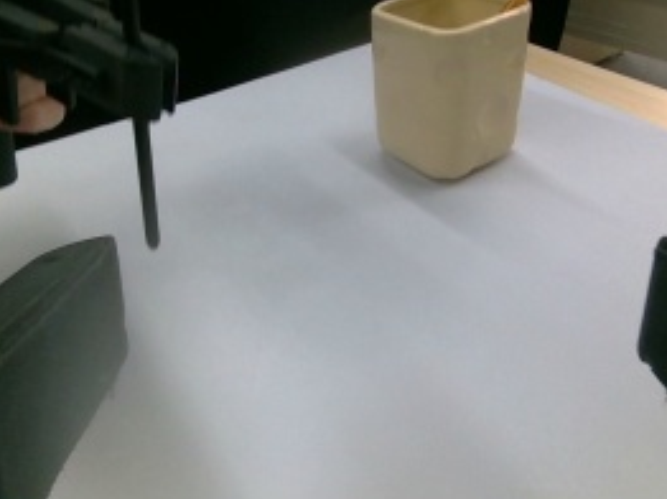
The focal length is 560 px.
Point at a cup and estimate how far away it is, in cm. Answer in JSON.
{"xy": [446, 39], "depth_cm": 32.0}
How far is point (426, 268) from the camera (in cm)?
32.3
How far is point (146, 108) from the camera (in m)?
0.191
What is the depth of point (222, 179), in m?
0.423
